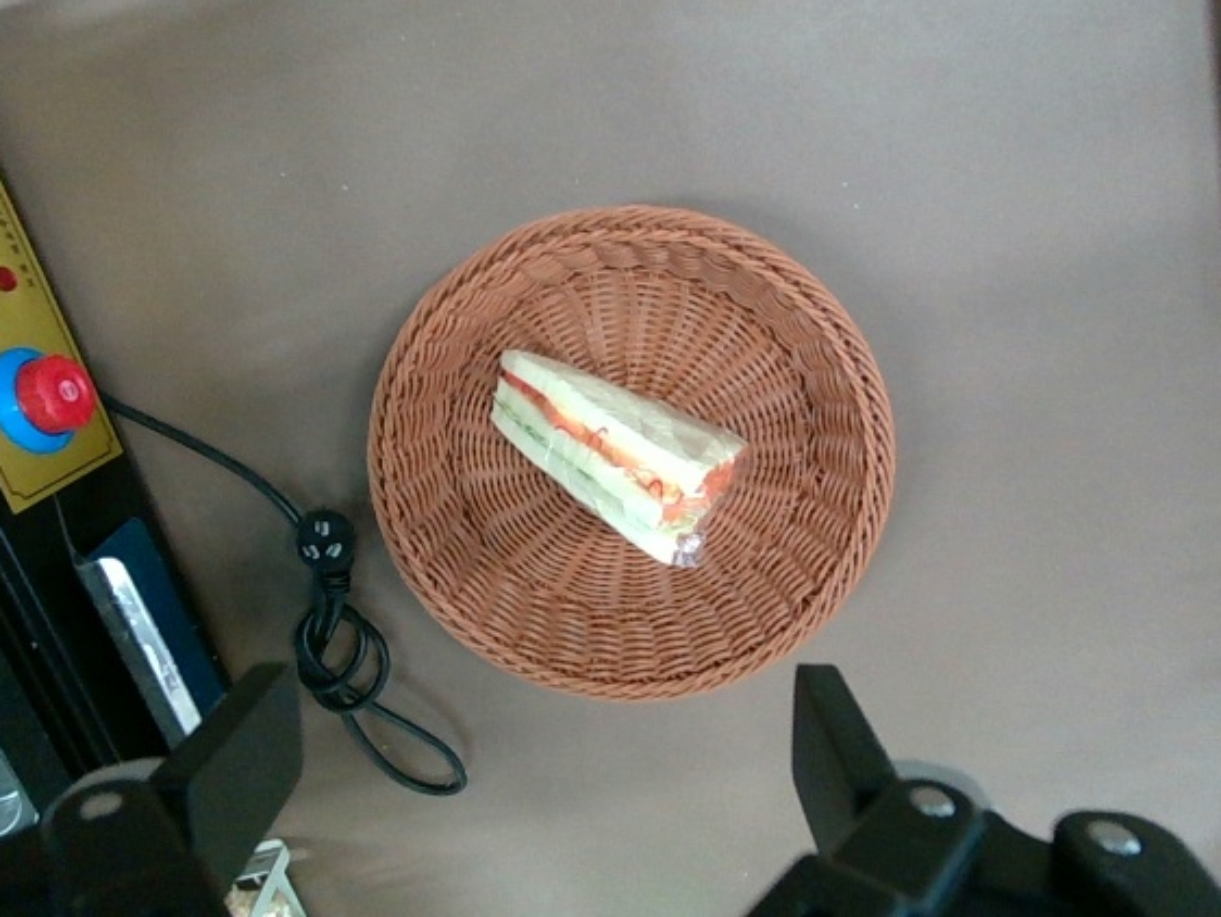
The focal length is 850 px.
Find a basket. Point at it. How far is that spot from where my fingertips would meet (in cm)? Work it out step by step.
Where the fingertips would meet: at (554, 676), depth ≈ 16.3 cm
Basket: at (670, 303), depth ≈ 48.3 cm
Ahead = object depth - fingertip depth = 48.3 - 16.3 = 32.0 cm
Right of the fingertips ≈ 4.3 cm
Down from the fingertips ≈ -11.2 cm
Total distance = √(ahead² + right² + down²) = √(32.0² + 4.3² + (-11.2)²) = 34.2 cm
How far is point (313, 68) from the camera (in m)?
0.465
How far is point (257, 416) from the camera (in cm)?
52.3
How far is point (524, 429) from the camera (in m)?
0.465
